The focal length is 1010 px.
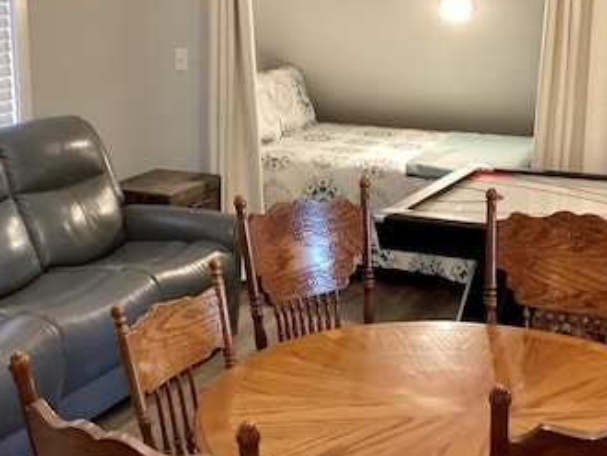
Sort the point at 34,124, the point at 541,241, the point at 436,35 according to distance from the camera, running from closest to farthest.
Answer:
the point at 541,241, the point at 34,124, the point at 436,35

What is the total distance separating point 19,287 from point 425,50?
330 cm

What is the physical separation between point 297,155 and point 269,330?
1132 millimetres

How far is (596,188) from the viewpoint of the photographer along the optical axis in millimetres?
3823

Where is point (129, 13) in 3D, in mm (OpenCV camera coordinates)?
(-871, -1074, 5045)

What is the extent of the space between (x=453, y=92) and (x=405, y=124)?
407 mm

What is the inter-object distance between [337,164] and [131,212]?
122 centimetres

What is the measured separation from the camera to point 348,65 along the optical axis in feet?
21.1

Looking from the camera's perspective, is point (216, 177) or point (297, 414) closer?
point (297, 414)

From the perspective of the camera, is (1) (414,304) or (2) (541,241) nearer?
(2) (541,241)

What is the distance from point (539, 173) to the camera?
4067 mm

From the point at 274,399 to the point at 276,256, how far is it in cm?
71

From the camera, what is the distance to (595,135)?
4282mm

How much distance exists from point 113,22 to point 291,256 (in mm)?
2635

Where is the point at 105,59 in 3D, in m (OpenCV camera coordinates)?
(-0.97, -0.82, 4.93)

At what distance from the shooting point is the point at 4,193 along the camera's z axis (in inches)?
151

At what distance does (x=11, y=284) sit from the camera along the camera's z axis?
145 inches

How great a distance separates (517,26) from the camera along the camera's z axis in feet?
19.2

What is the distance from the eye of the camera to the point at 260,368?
220cm

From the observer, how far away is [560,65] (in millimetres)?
4251

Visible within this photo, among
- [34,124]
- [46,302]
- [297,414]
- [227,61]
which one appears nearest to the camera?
[297,414]

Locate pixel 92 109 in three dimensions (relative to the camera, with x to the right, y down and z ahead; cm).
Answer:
(-102, -57, 489)

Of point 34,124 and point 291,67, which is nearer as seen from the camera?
point 34,124
